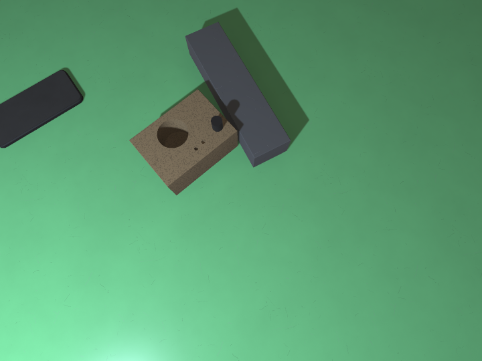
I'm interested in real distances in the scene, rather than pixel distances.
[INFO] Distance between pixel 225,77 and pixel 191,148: 127 mm
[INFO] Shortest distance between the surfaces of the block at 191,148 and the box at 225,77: 4 mm
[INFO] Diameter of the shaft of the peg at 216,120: 15 mm
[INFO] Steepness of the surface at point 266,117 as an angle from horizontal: 0 degrees
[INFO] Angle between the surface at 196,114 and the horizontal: 0 degrees
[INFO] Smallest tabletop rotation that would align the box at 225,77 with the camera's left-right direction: 62 degrees
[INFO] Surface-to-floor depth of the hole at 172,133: 41 mm
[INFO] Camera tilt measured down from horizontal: 75 degrees
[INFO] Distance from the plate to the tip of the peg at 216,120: 18 mm
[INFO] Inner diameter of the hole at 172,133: 44 mm
